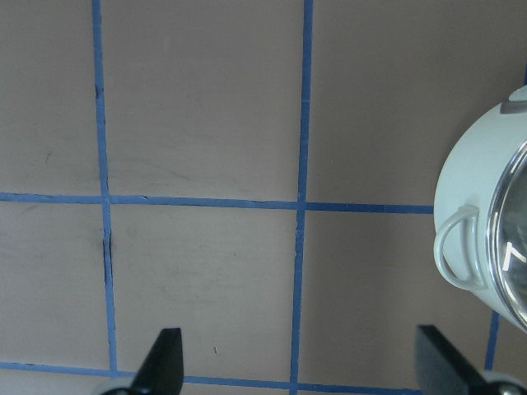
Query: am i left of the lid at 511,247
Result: Yes.
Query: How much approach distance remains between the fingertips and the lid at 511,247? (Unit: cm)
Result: 17.1 centimeters.
